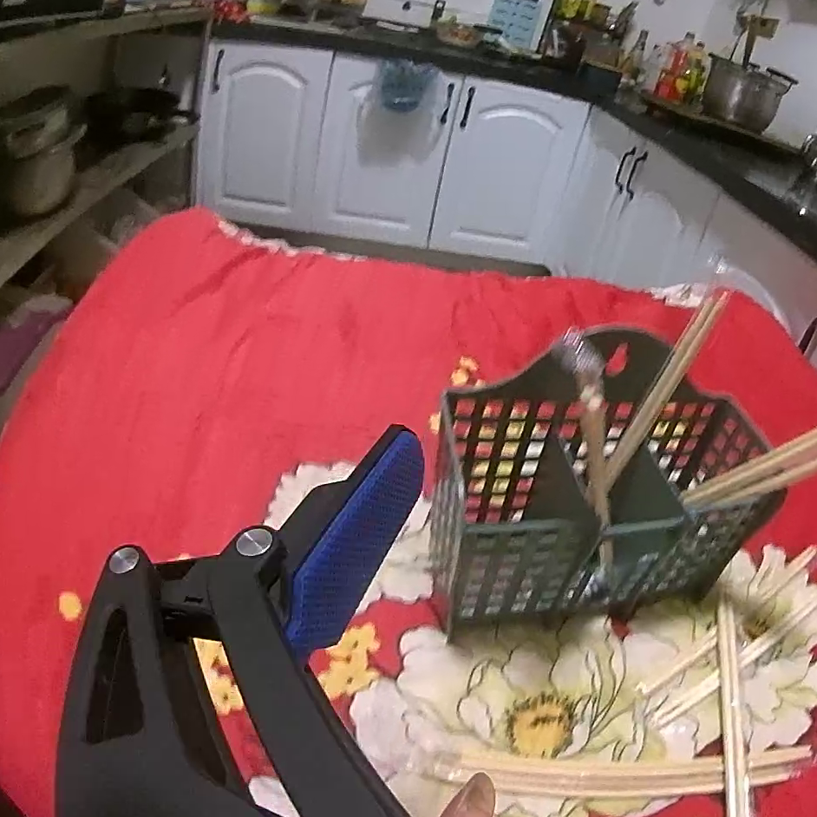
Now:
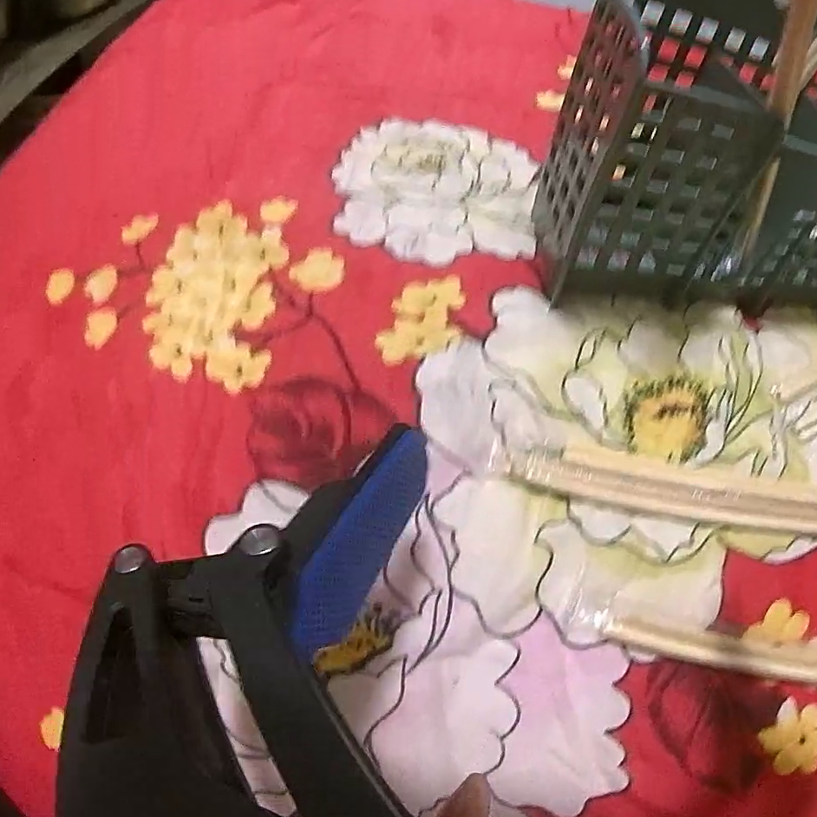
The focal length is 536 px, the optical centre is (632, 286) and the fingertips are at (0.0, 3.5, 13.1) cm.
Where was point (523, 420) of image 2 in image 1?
[430, 737]
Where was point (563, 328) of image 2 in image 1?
[456, 662]
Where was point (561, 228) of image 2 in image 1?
[446, 580]
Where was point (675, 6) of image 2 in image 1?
[512, 400]
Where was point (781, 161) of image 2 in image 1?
[611, 540]
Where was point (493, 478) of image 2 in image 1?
[412, 775]
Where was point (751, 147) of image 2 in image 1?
[577, 540]
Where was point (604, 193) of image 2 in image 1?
[464, 582]
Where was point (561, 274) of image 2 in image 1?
[449, 621]
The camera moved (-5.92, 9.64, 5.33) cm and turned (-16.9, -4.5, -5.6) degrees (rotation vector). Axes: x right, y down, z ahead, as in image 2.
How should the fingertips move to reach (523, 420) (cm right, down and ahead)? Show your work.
In image 1: (430, 737)
Lens distortion: too large to triangulate
Depth ≈ 17.7 cm
Right of the camera ≈ -3.7 cm
Down from the camera ≈ 4.6 cm
Offset = (right, down, depth) - fingertips = (-3.7, 4.6, 17.7) - (0.0, 3.5, 13.1) = (-3.7, 1.1, 4.6) cm
Would closing now pinch that exact spot? no
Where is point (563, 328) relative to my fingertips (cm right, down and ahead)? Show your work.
In image 1: (456, 662)
Lens distortion: too large to triangulate
Depth ≈ 21.5 cm
Right of the camera = (x - centre x) · depth / focal length = (563 - 632) · 21.5 / 536 = -2.8 cm
Down from the camera = (y - centre y) · depth / focal length = (328 - 286) · 21.5 / 536 = 1.7 cm
Offset = (right, down, depth) - fingertips = (-2.8, 1.7, 21.5) - (0.0, 3.5, 13.1) = (-2.8, -1.8, 8.4) cm
Would closing now pinch that exact spot? no
